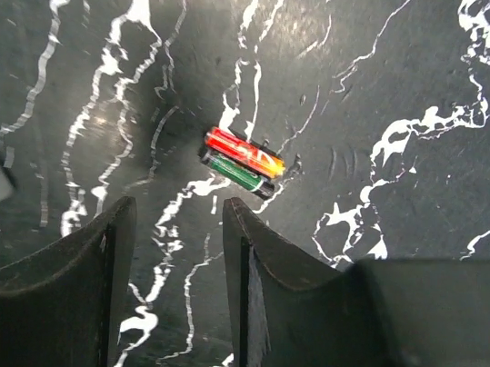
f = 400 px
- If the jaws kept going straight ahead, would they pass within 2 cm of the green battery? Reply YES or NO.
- NO
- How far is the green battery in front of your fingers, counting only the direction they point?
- 5.1 cm.
